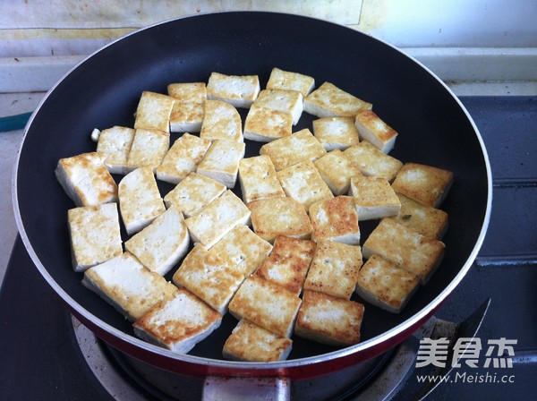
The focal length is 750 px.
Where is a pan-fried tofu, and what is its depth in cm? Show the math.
Position in the image: (128, 285)
Edges: (84, 272), (173, 295)
Apparent span = sqrt((173 - 84)^2 + (295 - 272)^2) = 92 px
Actual span: about 4.8 cm
Depth = focal length * actual span / apparent span = 750 * 4.8 / 92 = 39.1 cm
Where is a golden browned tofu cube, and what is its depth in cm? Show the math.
Position in the image: (178, 322)
Edges: (134, 331), (221, 315)
Apparent span = sqrt((221 - 134)^2 + (331 - 315)^2) = 88 px
Actual span: about 4.5 cm
Depth = focal length * actual span / apparent span = 750 * 4.5 / 88 = 38.4 cm
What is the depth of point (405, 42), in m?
0.56
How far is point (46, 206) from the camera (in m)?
0.42
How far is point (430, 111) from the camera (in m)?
0.47
